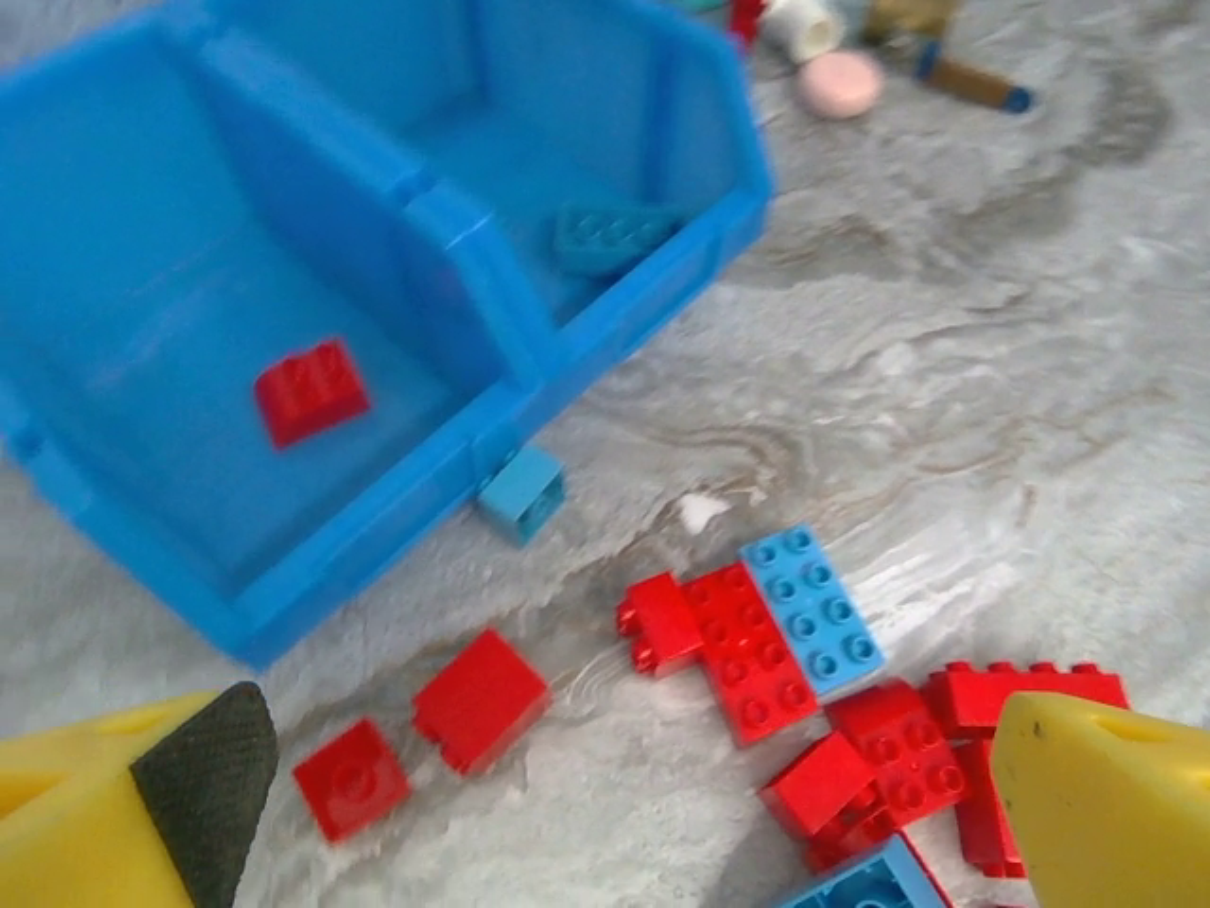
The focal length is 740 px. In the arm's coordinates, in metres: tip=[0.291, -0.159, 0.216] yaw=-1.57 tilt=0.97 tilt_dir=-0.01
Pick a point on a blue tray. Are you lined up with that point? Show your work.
Blue tray: at (250, 180)
Spot straight below the gripper: (620, 828)
Gap right in the image ≈ -0.186 m
Gap up in the image ≈ 0.289 m
Image right, in the arm's axes = (cos(yaw), sin(yaw)) = (cos(-1.57), sin(-1.57)) = (0.001, -1.000)
Image up, in the arm's axes = (-sin(yaw), cos(yaw)) = (1.000, 0.001)
Move = gap right * image right + gap up * image up = -0.186 * (0.001, -1.000) + 0.289 * (1.000, 0.001) = (0.289, 0.186) m
New position = tip + move = (0.291, -0.159) + (0.289, 0.186) = (0.580, 0.027) m
Length of the move = sqrt(0.289^2 + 0.186^2) = 0.344 m
Lined up (within 0.02 m)? 0.344 >= 0.02, so no
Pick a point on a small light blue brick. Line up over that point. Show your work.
Small light blue brick: at (825, 632)
Spot straight below the gripper: (620, 828)
Gap right in the image ≈ 0.079 m
Gap up in the image ≈ 0.067 m
Image right, in the arm's axes = (cos(yaw), sin(yaw)) = (cos(-1.57), sin(-1.57)) = (0.001, -1.000)
Image up, in the arm's axes = (-sin(yaw), cos(yaw)) = (1.000, 0.001)
Move = gap right * image right + gap up * image up = 0.079 * (0.001, -1.000) + 0.067 * (1.000, 0.001) = (0.067, -0.079) m
New position = tip + move = (0.291, -0.159) + (0.067, -0.079) = (0.358, -0.238) m
Length of the move = sqrt(0.067^2 + (-0.079)^2) = 0.104 m
Lined up to begin with (within 0.02 m)? 0.104 >= 0.02, so no
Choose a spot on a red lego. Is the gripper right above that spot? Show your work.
Red lego: at (484, 698)
Spot straight below the gripper: (620, 828)
Gap right in the image ≈ -0.048 m
Gap up in the image ≈ 0.039 m
Image right, in the arm's axes = (cos(yaw), sin(yaw)) = (cos(-1.57), sin(-1.57)) = (0.001, -1.000)
Image up, in the arm's axes = (-sin(yaw), cos(yaw)) = (1.000, 0.001)
Move = gap right * image right + gap up * image up = -0.048 * (0.001, -1.000) + 0.039 * (1.000, 0.001) = (0.039, 0.048) m
New position = tip + move = (0.291, -0.159) + (0.039, 0.048) = (0.330, -0.111) m
Length of the move = sqrt(0.039^2 + 0.048^2) = 0.062 m
Lined up (within 0.02 m)? 0.062 >= 0.02, so no
